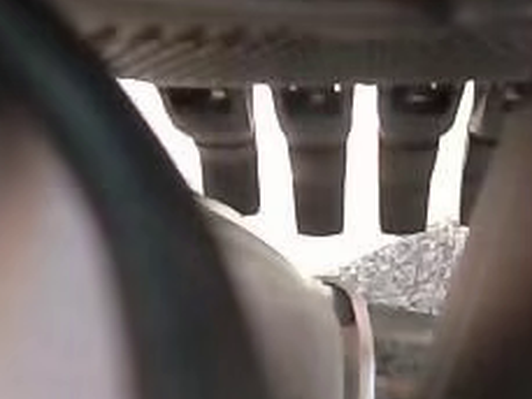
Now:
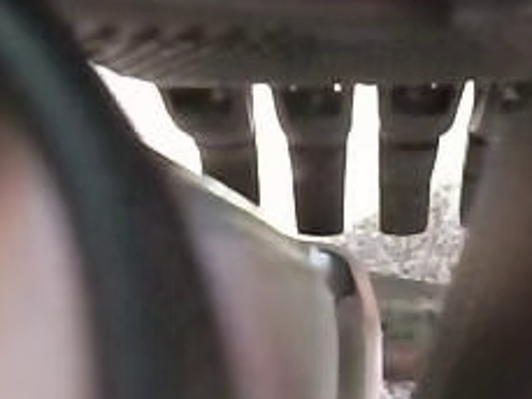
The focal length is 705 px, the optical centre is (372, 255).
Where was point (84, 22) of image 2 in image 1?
on the gripper
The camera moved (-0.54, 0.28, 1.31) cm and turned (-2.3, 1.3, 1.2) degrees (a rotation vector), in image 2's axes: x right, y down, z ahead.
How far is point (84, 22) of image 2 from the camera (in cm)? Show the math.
Match in image 1: it moves with the camera, so can't triangulate
Estimated depth ≈ 7.3 cm
